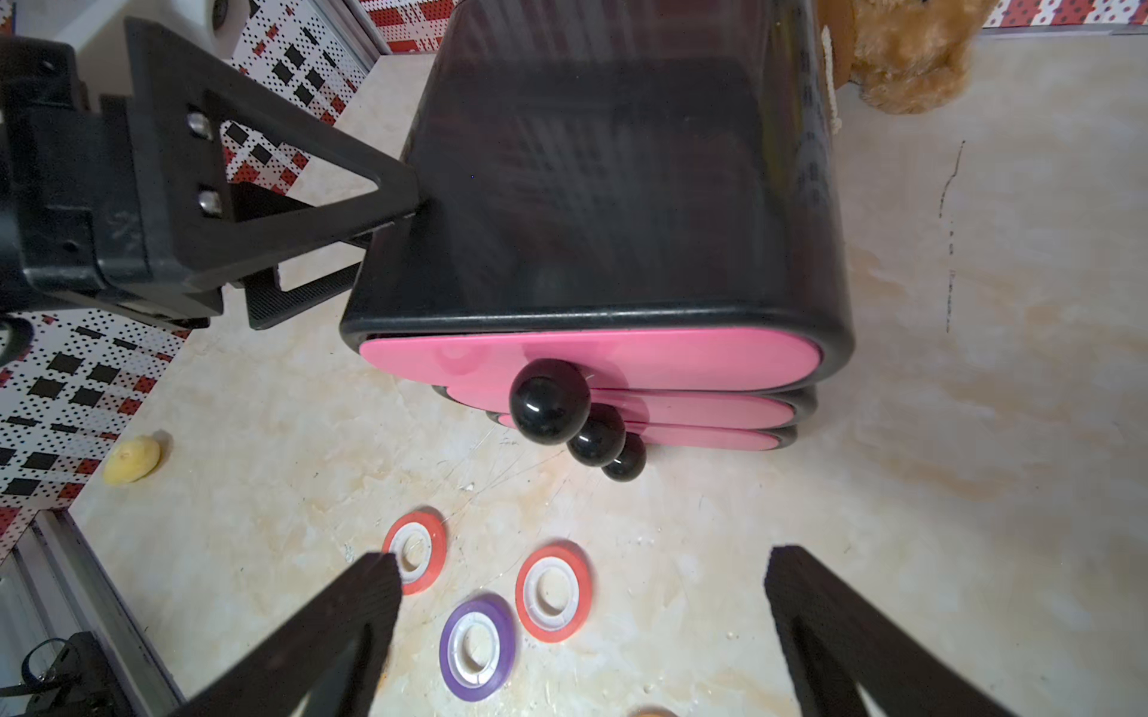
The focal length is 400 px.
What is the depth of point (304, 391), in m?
0.425
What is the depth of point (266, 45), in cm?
54.9
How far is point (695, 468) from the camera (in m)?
0.274
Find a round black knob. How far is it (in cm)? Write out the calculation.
Pixel: (547, 389)
Endpoints: (509, 402), (589, 402)
Size in pixels = 589 − 509 = 80 px
True size ≈ 2.8 cm
Depth = focal length × true size ÷ size in pixels = 400 × 2.8 ÷ 80 = 14.0 cm
